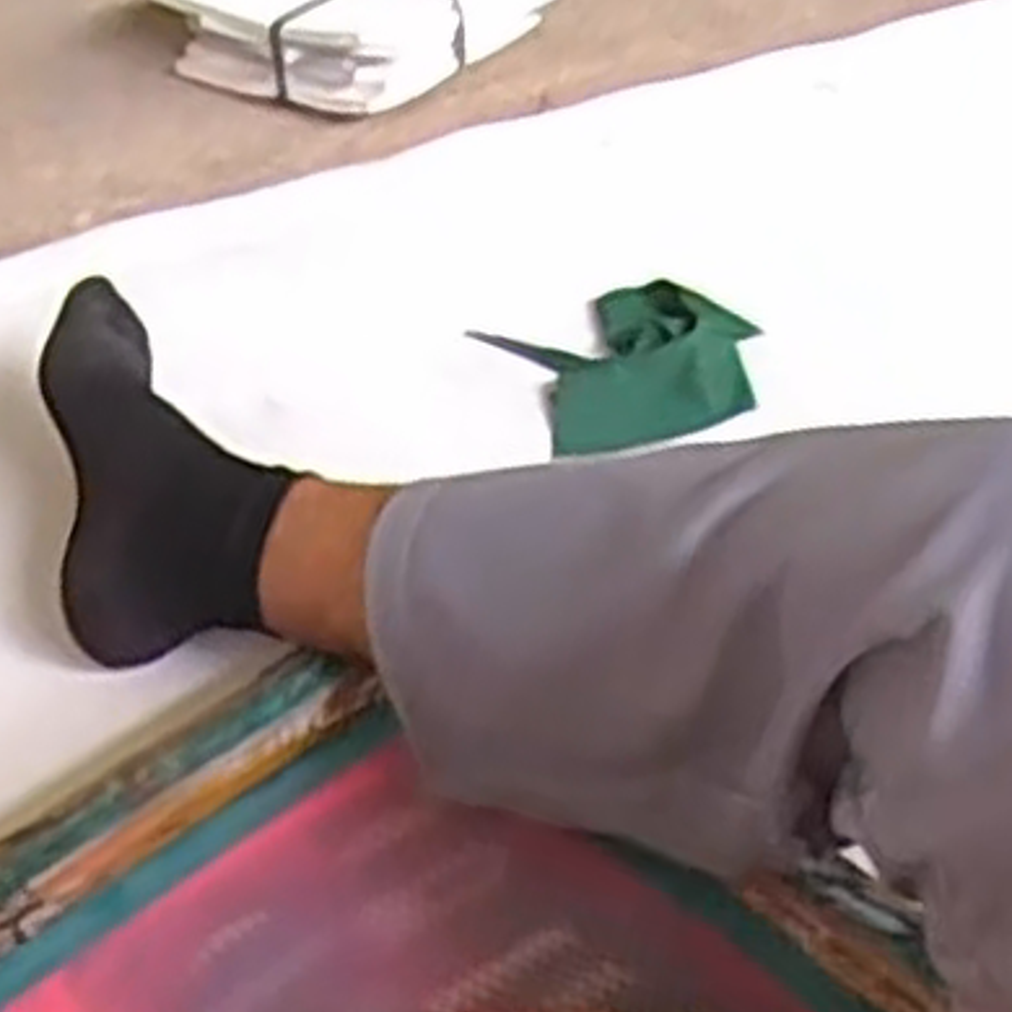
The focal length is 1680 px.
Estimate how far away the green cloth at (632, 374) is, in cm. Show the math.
Edge pixels: (470, 331), (755, 406)
Physical size ≈ 19.5 cm
Size in the image = sqrt((755 - 470)^2 + (406 - 331)^2) = 295 px
Depth = focal length * physical size / size in the image = 1680 * 19.5 / 295 = 111.1 cm
